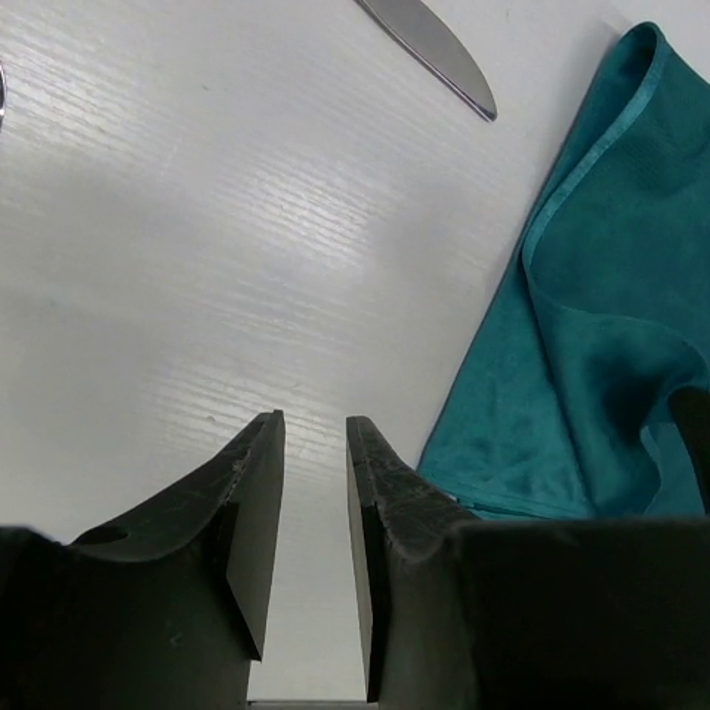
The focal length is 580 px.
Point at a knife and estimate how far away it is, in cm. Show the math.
Position in the image: (457, 74)
Edge pixels: (422, 63), (451, 34)
Size in the image = √((451 - 422)² + (63 - 34)²) = 41 px
Actual size ≈ 1.7 cm
Depth = focal length × actual size / size in the image = 580 × 1.7 / 41 = 24.0 cm
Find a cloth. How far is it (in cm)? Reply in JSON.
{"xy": [654, 280], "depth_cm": 31.6}
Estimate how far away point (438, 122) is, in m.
0.241
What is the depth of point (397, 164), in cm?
23.8
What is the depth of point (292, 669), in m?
0.293
